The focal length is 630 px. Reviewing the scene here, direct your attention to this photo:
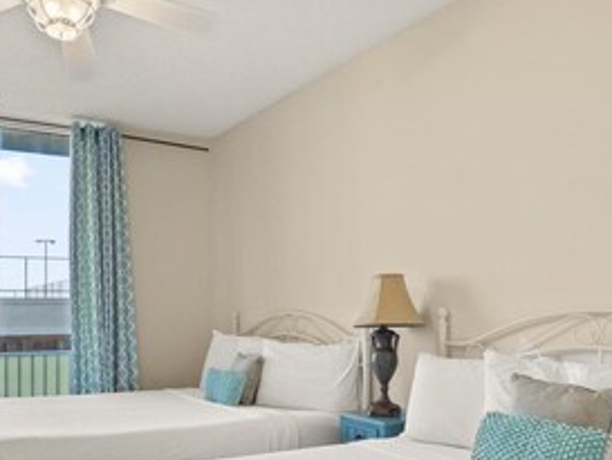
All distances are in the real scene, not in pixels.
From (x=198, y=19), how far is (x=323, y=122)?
1621 mm

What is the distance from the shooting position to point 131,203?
4749mm

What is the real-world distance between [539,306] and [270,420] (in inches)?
52.7

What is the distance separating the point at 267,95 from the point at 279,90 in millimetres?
103

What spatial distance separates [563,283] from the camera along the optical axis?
2.75m

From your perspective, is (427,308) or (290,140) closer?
(427,308)

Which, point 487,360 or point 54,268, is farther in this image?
point 54,268

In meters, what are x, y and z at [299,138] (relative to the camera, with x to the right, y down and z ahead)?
(-0.08, -0.58, 4.27)

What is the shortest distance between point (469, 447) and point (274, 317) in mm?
2004

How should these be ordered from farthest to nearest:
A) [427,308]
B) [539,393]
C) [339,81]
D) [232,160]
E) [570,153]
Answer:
[232,160] → [339,81] → [427,308] → [570,153] → [539,393]

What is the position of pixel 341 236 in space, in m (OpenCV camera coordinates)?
(0.18, 0.05, 3.87)

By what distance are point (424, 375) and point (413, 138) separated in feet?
4.17

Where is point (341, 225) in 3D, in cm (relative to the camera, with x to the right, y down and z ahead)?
(18, -1, 388)

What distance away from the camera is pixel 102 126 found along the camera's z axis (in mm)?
4594

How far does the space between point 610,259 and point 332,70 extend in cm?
200

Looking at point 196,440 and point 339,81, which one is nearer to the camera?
point 196,440

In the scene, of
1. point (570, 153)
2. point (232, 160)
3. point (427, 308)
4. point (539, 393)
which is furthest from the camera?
point (232, 160)

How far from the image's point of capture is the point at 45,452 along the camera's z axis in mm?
2559

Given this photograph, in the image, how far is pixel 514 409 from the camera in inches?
88.7

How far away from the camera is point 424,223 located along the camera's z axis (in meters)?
3.36

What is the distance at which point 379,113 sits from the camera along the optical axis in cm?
366

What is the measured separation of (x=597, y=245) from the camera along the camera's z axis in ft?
8.75

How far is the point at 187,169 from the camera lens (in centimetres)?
510
